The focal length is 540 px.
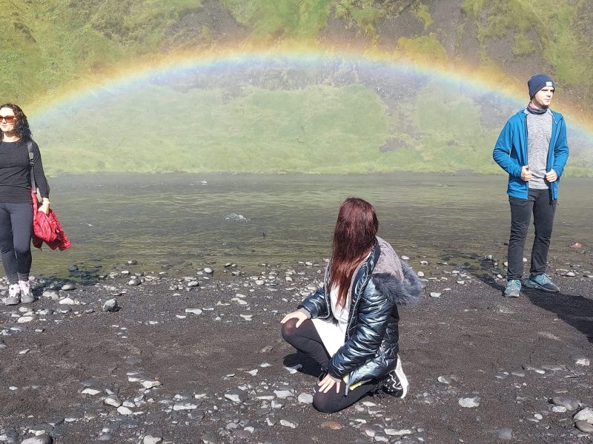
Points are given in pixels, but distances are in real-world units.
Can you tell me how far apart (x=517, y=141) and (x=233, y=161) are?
64862 millimetres

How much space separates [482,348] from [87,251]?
1292 centimetres

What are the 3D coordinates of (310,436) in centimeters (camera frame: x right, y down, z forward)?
(14, 215, 537)

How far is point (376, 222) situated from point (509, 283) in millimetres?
6502

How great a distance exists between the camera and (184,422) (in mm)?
5625

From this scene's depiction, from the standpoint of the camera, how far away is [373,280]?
5523 millimetres

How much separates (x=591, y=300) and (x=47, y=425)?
9.68 metres

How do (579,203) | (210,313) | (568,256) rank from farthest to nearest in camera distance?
(579,203) → (568,256) → (210,313)

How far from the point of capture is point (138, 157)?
74250mm

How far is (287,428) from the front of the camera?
18.2 ft

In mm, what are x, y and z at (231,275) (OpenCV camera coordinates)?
(-1622, 1344, 13414)

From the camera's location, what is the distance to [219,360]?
7.41 m

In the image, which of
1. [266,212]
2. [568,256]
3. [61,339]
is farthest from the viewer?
[266,212]

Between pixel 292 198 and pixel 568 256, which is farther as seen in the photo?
pixel 292 198

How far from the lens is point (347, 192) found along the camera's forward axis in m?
41.4

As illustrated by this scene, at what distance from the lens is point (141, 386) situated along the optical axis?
6.49 m

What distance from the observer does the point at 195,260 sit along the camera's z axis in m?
15.5

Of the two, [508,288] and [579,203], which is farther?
[579,203]

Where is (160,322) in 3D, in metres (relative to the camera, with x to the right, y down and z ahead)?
(-2.32, 1.72, 9.16)

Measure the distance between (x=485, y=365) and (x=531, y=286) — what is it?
485 centimetres

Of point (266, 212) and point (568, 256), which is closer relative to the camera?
point (568, 256)

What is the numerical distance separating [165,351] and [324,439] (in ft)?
10.6

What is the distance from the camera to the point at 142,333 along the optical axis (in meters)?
8.56
